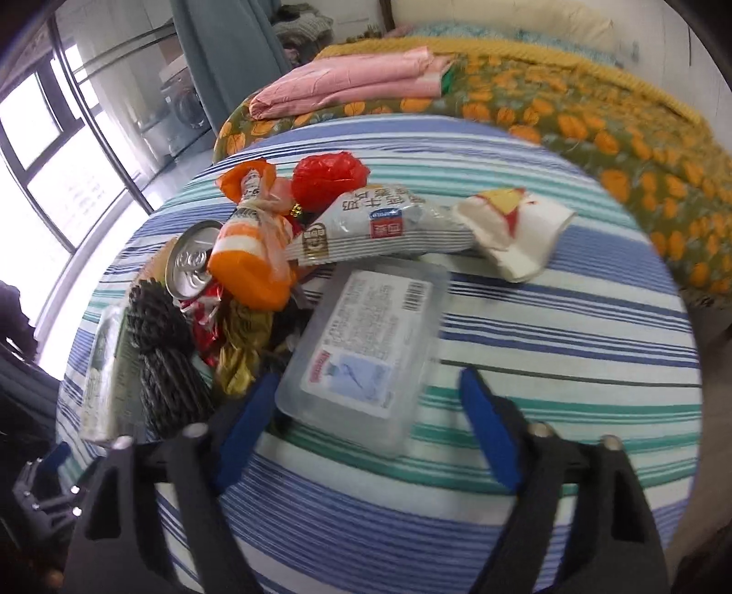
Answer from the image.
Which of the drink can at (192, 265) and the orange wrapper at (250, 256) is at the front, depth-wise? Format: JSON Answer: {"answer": "orange wrapper"}
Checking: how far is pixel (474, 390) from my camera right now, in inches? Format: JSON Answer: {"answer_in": 3.9}
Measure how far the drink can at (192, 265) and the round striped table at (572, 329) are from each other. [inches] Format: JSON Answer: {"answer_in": 9.1}
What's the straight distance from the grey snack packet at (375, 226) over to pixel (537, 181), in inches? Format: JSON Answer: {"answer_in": 7.5}
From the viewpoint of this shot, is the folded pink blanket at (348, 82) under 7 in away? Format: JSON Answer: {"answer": false}
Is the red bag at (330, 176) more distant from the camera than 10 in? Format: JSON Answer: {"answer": false}
